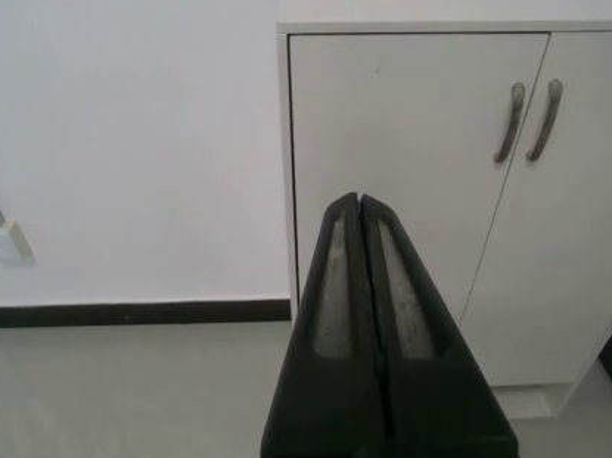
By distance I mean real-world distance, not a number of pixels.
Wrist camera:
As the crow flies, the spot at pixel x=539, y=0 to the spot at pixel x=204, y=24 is 37.3 centimeters.
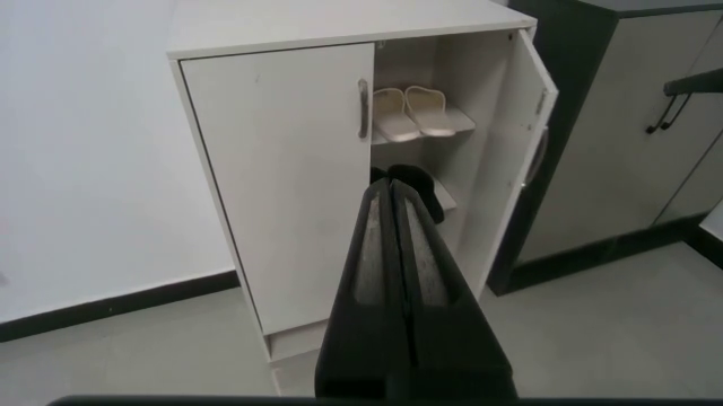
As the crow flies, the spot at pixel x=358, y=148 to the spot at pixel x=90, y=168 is 48.0 centimeters.
